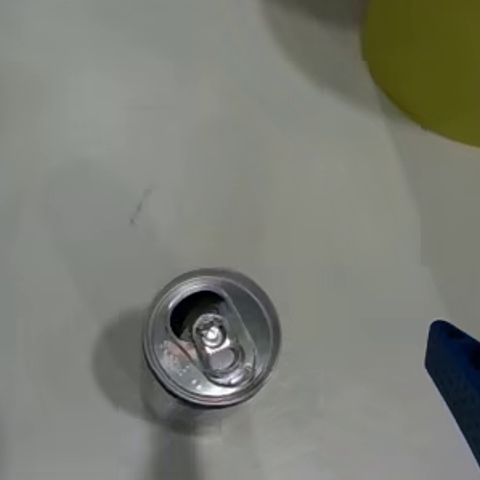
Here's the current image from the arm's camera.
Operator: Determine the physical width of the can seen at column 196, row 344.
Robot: 5.1 centimeters
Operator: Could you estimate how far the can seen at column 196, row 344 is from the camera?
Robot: 23.4 centimeters
